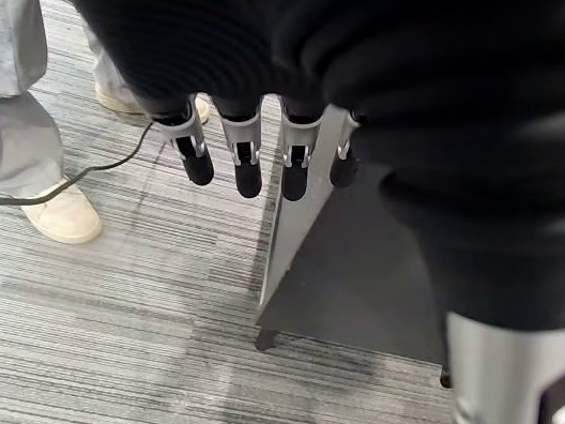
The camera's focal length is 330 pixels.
Question: Which one's nearer, the point at (x=111, y=48) or the point at (x=51, y=160)?
Answer: point at (x=111, y=48)

